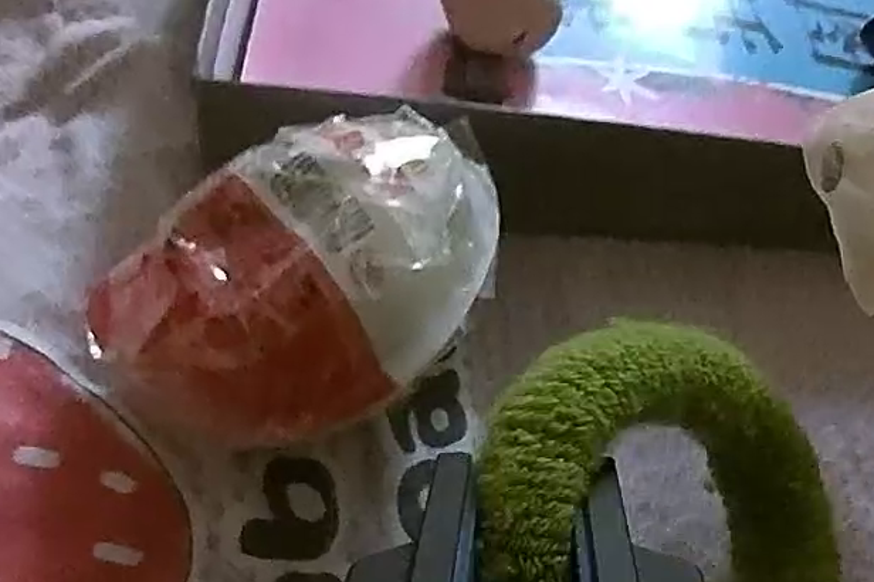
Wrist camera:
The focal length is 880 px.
1. Because of the red-and-white wrapped package @ [301, 298], which side of the frame is the safe lane, left or right?
(A) right
(B) left
A
2. Is the strip of image to the left of the red-and-white wrapped package @ [301, 298] narrower than the strip to its right?
(A) no
(B) yes
B
